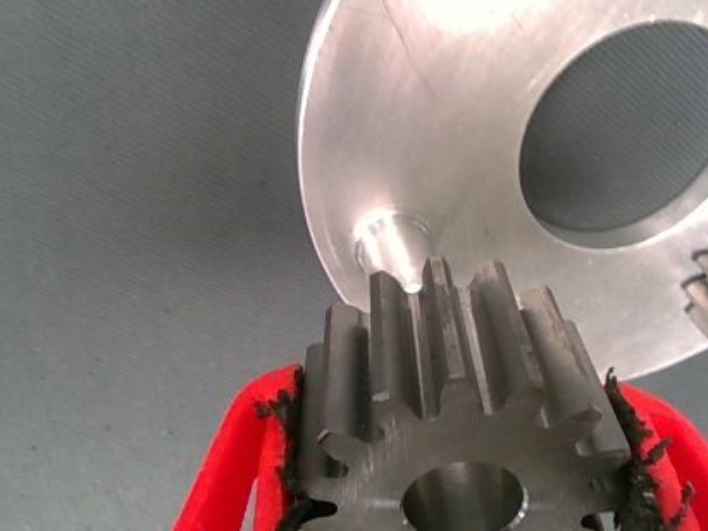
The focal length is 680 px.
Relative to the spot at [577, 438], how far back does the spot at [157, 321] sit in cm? Just about 7.7 cm.
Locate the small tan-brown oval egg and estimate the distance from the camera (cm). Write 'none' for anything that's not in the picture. none
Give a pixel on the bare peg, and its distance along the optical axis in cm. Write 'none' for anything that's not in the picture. [391, 243], 13.7 cm
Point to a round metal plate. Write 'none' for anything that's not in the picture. [479, 73]
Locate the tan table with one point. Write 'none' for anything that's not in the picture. none
